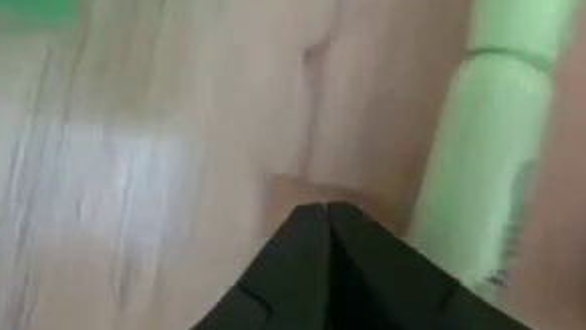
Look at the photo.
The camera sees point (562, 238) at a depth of 12.7 centimeters.
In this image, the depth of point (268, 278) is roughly 7.7 centimeters.
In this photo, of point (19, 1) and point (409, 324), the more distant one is point (19, 1).
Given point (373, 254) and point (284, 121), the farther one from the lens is point (284, 121).
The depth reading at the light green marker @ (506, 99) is 11.2 centimeters.
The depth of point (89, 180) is 12.5 centimeters.
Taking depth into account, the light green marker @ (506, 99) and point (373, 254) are 4.4 centimeters apart.
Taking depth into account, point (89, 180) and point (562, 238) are 9.1 centimeters apart.
